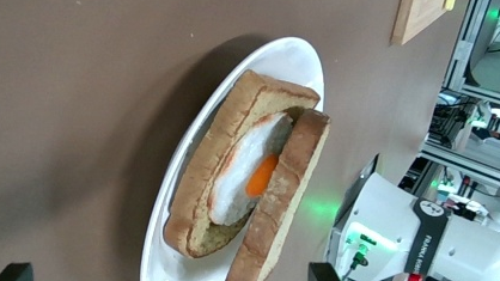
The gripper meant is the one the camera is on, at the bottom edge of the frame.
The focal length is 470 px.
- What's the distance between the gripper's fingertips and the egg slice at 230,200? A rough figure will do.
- The egg slice at 230,200 sits 6 inches from the gripper's fingertips.
